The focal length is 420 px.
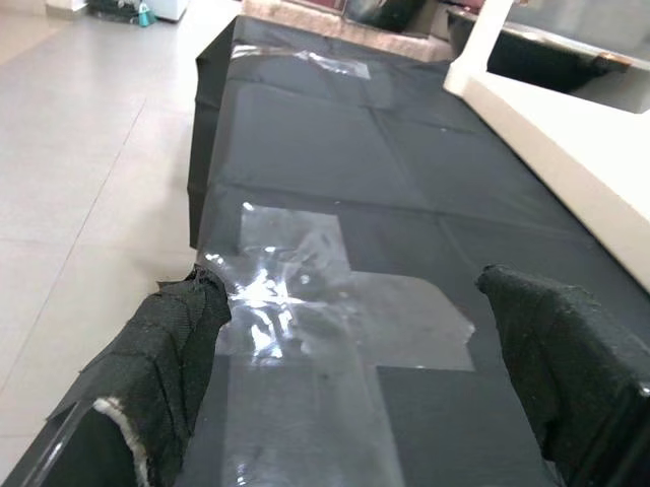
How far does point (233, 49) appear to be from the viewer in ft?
1.652

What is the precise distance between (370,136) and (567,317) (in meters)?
0.327

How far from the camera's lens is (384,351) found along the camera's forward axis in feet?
0.615

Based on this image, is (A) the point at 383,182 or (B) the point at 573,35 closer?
(A) the point at 383,182

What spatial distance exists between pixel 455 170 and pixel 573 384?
1.059 feet

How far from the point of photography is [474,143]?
1.449 ft

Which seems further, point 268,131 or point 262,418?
point 268,131

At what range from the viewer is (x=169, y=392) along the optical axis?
2.70 inches

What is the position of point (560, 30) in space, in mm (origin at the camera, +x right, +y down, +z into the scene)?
(432, -403, 754)

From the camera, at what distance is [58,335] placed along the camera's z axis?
35.53 inches

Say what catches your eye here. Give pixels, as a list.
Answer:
- clear plastic bag (325, 305)

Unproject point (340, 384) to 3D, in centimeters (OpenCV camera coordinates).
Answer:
(0.5, 5.7, 17.0)

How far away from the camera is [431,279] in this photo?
9.38 inches

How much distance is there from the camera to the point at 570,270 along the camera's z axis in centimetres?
28.7

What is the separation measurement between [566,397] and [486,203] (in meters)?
0.285

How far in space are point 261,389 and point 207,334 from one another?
0.266 ft

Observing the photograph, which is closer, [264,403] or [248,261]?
[264,403]

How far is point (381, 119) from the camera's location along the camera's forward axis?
421 millimetres
